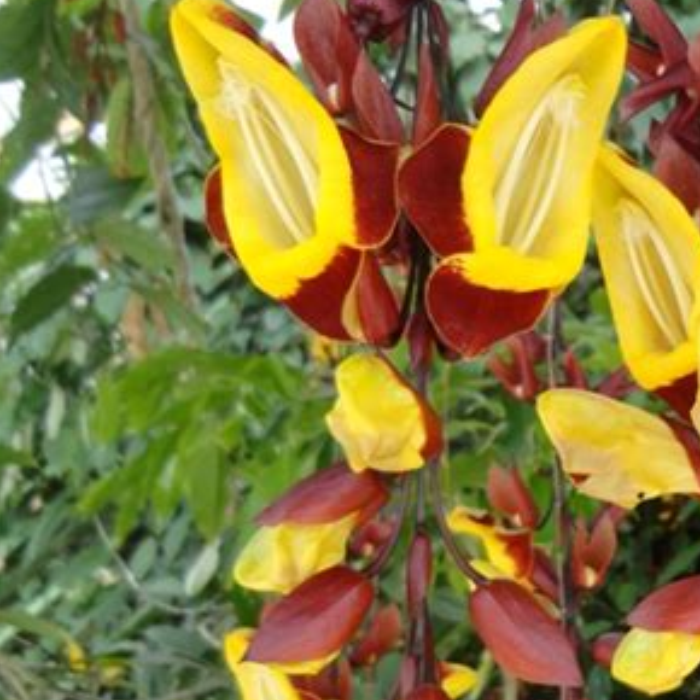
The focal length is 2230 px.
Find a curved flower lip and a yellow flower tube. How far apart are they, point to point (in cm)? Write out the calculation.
Curved flower lip: at (515, 189), depth ≈ 35.6 cm
Yellow flower tube: at (278, 153), depth ≈ 35.9 cm
Difference across the image ≈ 3.9 cm
Depth difference = 35.9 - 35.6 = 0.3 cm
Total distance = √(difference across the image² + depth difference²) = √(3.9² + 0.3²) = 3.9 cm
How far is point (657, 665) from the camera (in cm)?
40.4
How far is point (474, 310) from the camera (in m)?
0.35
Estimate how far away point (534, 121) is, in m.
0.35
